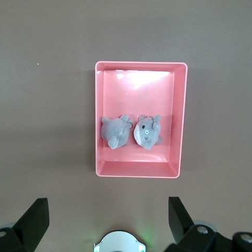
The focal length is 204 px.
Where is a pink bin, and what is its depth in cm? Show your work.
Pixel: (178, 121)
Endpoints: (95, 119), (183, 120)
Size in the image = sqrt((183 - 95)^2 + (120 - 119)^2) = 88 px
Physical size: about 24.8 cm
Distance from the camera = focal length * physical size / size in the image = 204 * 24.8 / 88 = 57.5 cm
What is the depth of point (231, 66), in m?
0.61
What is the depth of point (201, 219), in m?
0.71
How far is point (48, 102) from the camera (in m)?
0.65
